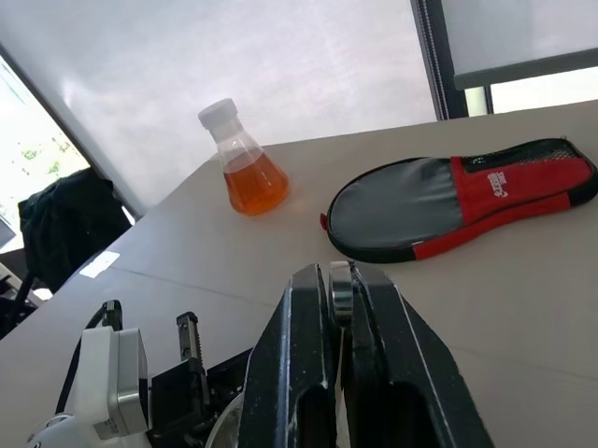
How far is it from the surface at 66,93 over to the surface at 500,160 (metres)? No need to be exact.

1.53 m

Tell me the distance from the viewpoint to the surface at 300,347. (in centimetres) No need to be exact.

6 cm

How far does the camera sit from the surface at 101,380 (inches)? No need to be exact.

7 in

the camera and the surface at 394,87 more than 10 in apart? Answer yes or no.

yes

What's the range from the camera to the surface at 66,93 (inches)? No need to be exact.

54 in

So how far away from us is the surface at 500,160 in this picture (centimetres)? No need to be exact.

41 cm

